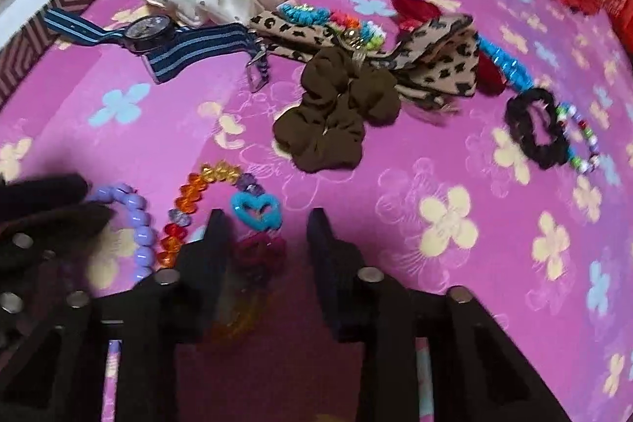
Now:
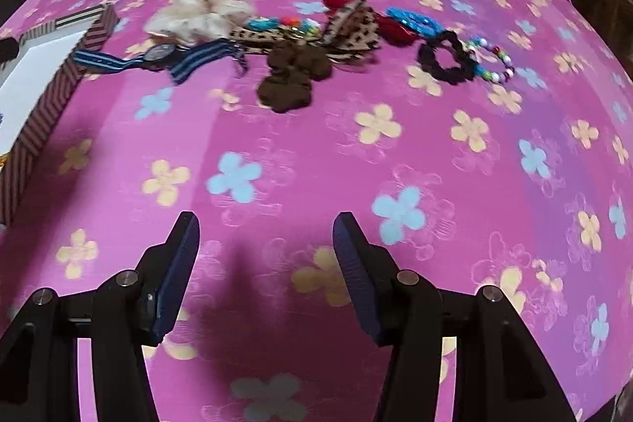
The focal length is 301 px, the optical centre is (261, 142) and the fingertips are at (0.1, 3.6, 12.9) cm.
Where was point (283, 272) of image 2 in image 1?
out of view
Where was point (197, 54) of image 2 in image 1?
[197, 40]
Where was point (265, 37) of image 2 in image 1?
[304, 36]
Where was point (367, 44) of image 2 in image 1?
[456, 86]
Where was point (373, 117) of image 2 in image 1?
[446, 208]
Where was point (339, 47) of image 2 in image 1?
[414, 78]
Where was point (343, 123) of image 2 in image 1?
[402, 212]
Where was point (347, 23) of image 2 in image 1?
[438, 46]
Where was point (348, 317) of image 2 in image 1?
out of view
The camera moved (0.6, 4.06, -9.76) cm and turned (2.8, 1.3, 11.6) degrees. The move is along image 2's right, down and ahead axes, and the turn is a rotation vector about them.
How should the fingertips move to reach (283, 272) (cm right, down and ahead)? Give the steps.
Match in image 1: out of view, so can't triangulate
Depth by eye ≈ 16.7 cm
Right of the camera ≈ 1.3 cm
Down from the camera ≈ 7.7 cm
From the fingertips = (right, down, depth) - fingertips = (1.3, 7.7, 16.7) - (0.1, 3.6, 12.9) = (1.2, 4.1, 3.8) cm
Is that point where the fingertips would close? no
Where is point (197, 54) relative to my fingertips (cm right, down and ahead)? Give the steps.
Match in image 1: (197, 40)
Lens distortion: small
Without the rotation = (197, 40) rotated by (-2.8, -1.3, -11.6) degrees = (173, 71)
Shift in x = 173 - 197 = -24 px
Pixels from centre = 173 - 261 = -88 px
Depth = (focal length · move right - pixels from centre · move ahead) / shift = (301 · 0.6 - (-88) · (-9.76)) / (-24) = (180.6 - 858.88) / (-24) = -678.28 / (-24) = 28.3 cm
Right of the camera ≈ -6.3 cm
Down from the camera ≈ -8.7 cm
From the fingertips = (right, down, depth) - fingertips = (-6.3, -8.7, 28.3) - (0.1, 3.6, 12.9) = (-6.4, -12.3, 15.4) cm
Is that point where the fingertips would close? no
